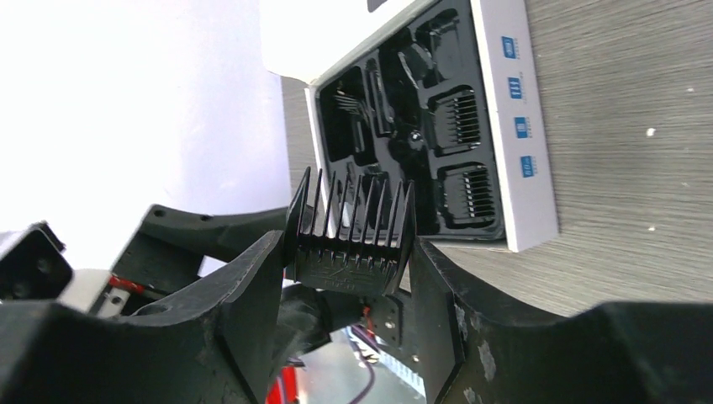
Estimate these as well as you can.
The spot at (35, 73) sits 0.539 m from the camera.
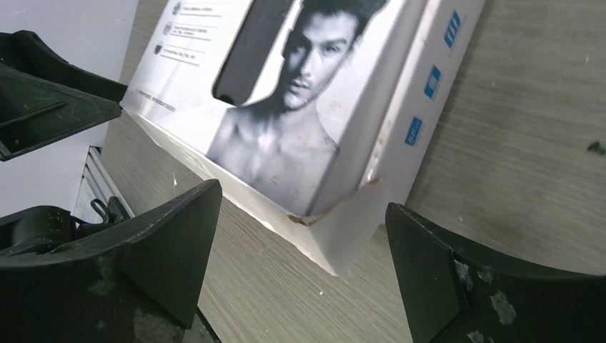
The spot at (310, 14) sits 0.168 m from the camera.
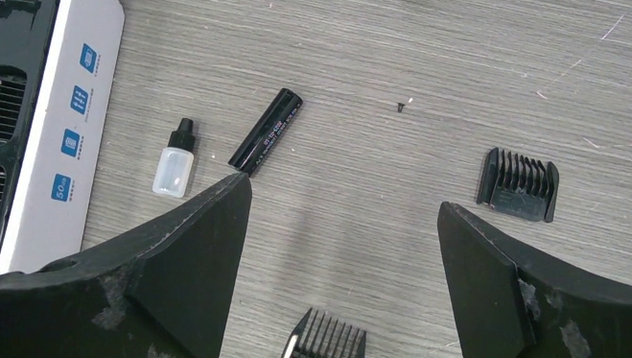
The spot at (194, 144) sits 0.296 m from the camera.
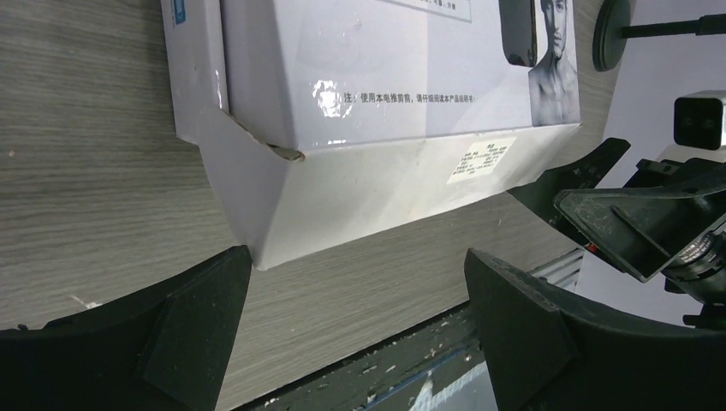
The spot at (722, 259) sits 0.283 m from the camera.
